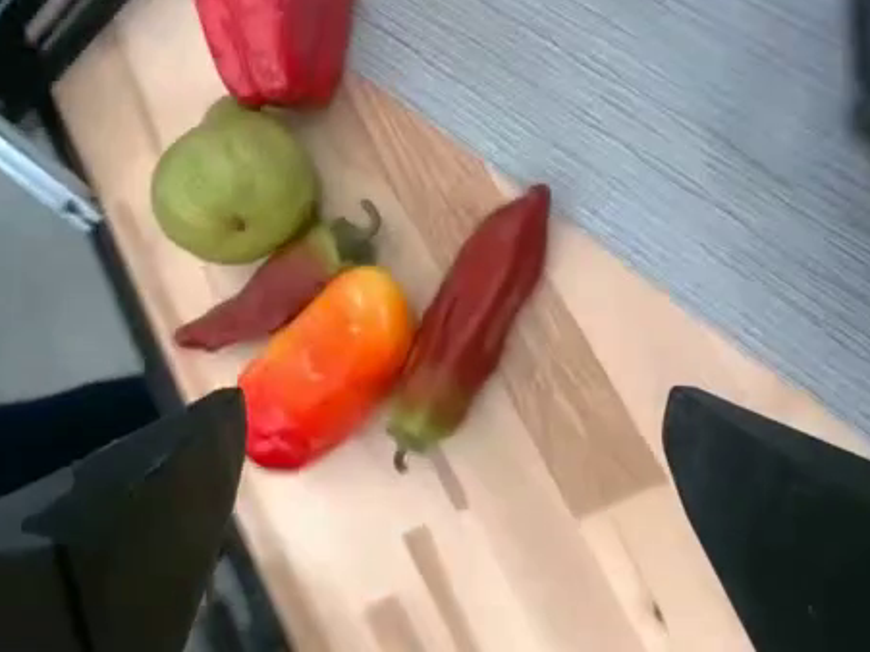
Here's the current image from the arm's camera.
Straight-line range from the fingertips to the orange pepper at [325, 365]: 0.186m.
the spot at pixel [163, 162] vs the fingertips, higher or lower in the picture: Higher.
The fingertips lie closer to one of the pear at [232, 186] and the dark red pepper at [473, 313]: the dark red pepper.
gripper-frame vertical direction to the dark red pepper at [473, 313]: Down.
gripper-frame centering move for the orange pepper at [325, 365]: Left by 0.042m; down by 0.071m.
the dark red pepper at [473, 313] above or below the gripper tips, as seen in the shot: Above.
